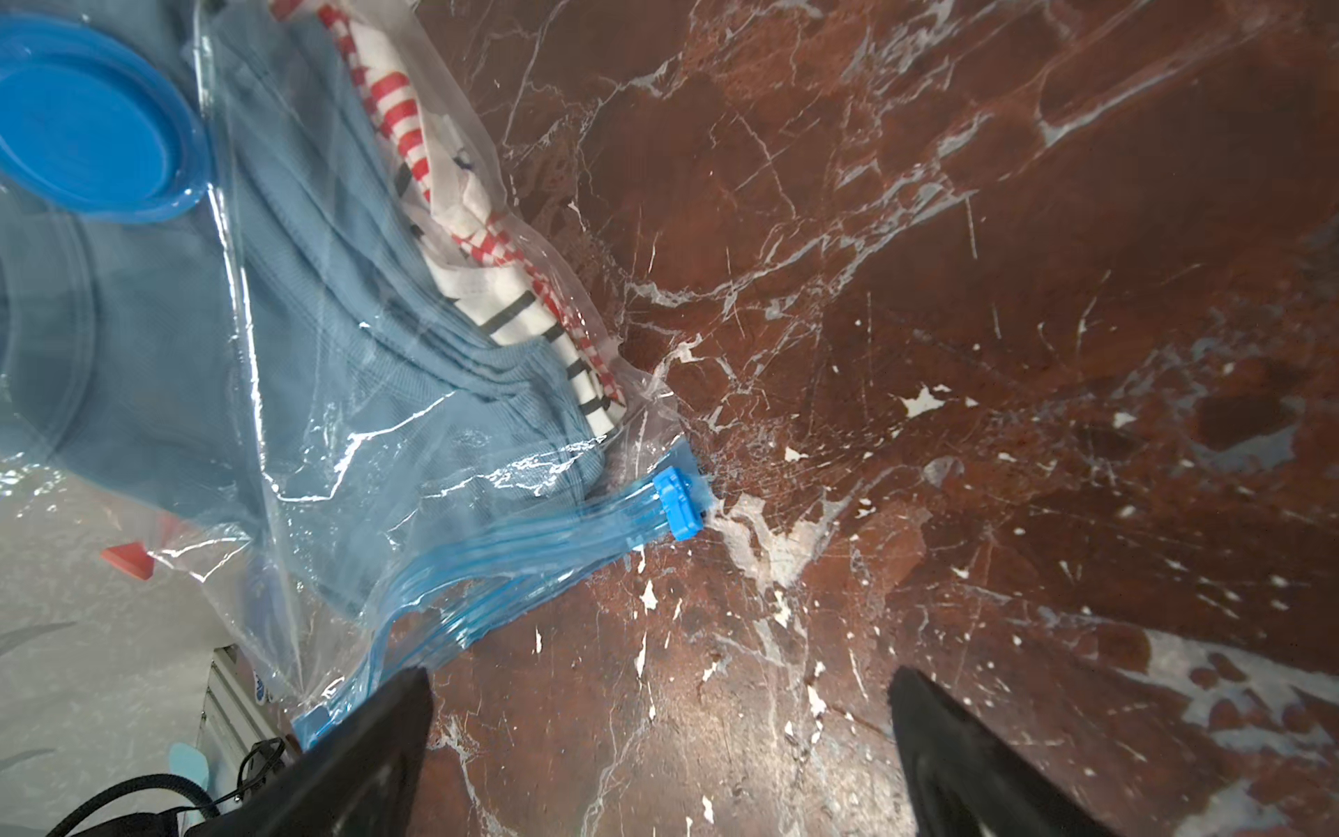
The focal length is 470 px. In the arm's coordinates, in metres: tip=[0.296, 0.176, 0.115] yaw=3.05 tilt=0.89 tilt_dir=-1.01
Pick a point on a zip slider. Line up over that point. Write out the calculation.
Zip slider: at (678, 502)
Going straight down, the gripper lands at: (824, 613)
Offset right in the image: about -0.060 m
Offset up in the image: about 0.040 m
Image right, in the arm's axes = (cos(yaw), sin(yaw)) = (cos(3.05), sin(3.05)) = (-0.996, 0.091)
Image up, in the arm's axes = (-sin(yaw), cos(yaw)) = (-0.091, -0.996)
Move = offset right * image right + offset up * image up = -0.060 * (-0.996, 0.091) + 0.040 * (-0.091, -0.996) = (0.056, -0.045) m
New position = tip + move = (0.296, 0.176) + (0.056, -0.045) = (0.352, 0.131) m
Distance to move = sqrt(0.056^2 + (-0.045)^2) = 0.072 m
Lined up already (within 0.02 m)? 0.072 >= 0.02, so no
